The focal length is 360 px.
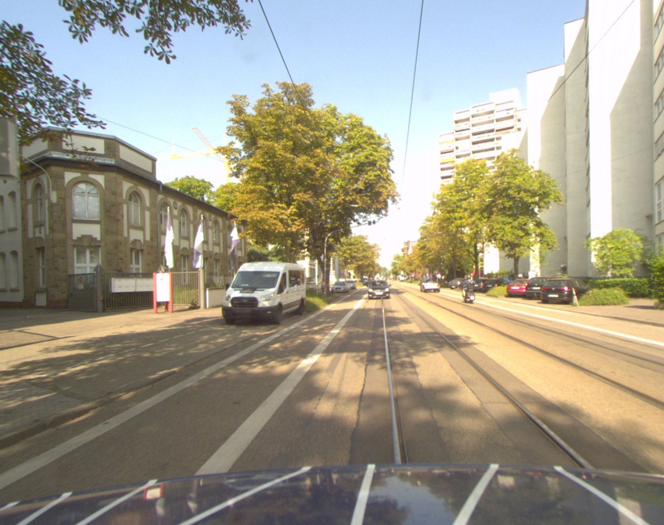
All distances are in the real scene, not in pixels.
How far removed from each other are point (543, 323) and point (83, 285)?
19755 millimetres

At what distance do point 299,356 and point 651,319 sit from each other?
12181 millimetres

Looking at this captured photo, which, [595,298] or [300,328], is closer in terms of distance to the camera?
[300,328]

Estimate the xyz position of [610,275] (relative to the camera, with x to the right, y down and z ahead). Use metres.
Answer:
(22.17, 0.96, 26.42)

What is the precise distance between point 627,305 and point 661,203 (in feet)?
45.8

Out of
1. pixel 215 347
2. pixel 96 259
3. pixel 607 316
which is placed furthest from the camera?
pixel 96 259

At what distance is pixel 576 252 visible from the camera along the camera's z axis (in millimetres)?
32260

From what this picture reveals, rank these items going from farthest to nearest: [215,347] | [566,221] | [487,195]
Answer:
[566,221], [487,195], [215,347]

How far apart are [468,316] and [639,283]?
14.6 meters

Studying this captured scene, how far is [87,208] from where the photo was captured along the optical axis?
21724mm

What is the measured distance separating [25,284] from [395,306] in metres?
21.1

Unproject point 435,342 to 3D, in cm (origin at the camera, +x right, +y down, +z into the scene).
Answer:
(262, 200, 874)

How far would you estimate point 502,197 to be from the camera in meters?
27.8

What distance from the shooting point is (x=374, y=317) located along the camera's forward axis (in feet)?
49.6

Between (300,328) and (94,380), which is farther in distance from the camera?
(300,328)

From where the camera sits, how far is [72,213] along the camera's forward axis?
21.5 meters

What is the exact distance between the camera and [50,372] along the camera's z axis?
7.56 metres

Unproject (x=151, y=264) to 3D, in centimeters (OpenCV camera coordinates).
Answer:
(-1137, 21, 2491)

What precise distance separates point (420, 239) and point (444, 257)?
19.9 ft

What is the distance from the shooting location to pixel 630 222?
2587cm

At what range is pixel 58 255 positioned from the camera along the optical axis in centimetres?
2083

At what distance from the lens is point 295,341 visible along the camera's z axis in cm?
1034

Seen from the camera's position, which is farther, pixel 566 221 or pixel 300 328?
pixel 566 221
